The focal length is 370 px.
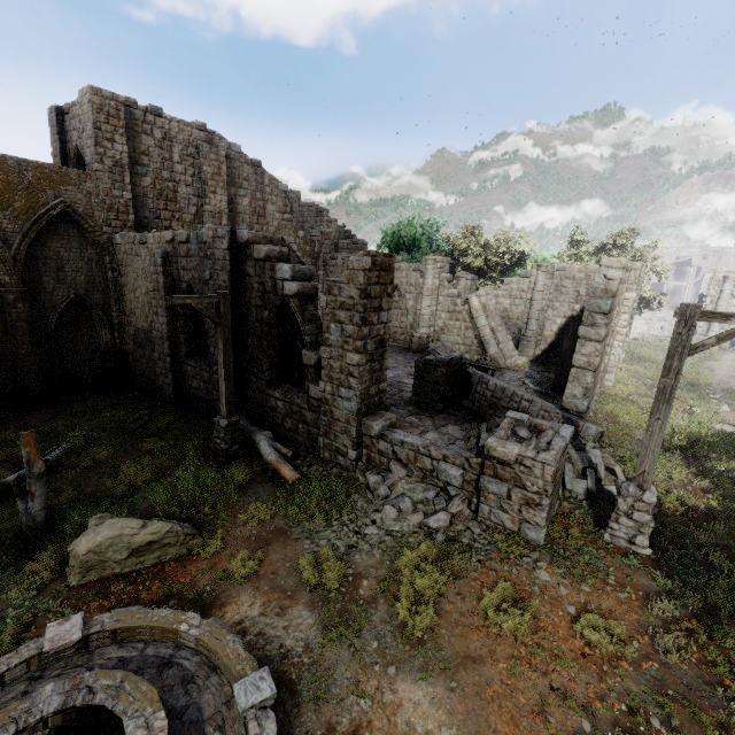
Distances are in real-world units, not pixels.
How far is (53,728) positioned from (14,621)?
9.97ft

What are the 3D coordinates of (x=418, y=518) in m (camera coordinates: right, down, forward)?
(1.08, 3.20, 7.78)

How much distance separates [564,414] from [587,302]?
388cm

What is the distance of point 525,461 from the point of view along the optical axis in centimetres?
709

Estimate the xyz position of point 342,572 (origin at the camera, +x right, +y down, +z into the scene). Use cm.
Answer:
(-43, 356, 638)

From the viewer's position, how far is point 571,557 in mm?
6938

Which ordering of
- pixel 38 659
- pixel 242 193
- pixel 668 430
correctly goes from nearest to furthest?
pixel 38 659, pixel 668 430, pixel 242 193

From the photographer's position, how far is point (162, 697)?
431 cm

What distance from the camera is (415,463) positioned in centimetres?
907

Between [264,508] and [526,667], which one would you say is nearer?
[526,667]

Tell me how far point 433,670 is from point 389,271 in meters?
7.94

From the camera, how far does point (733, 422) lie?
1385cm

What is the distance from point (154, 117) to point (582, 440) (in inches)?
914

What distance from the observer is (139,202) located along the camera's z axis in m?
18.2

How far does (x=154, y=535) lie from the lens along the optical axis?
21.7 ft

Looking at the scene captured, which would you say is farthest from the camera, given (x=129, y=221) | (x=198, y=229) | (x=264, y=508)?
(x=198, y=229)

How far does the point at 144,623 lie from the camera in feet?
16.4

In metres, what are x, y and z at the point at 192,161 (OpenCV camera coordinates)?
(-9.40, -11.06, 19.72)

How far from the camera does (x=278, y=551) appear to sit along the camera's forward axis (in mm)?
7031

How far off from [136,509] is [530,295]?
24.1 meters

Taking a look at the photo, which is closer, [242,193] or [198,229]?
[198,229]

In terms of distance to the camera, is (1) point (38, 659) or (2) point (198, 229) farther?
(2) point (198, 229)

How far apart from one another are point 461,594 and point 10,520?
955cm
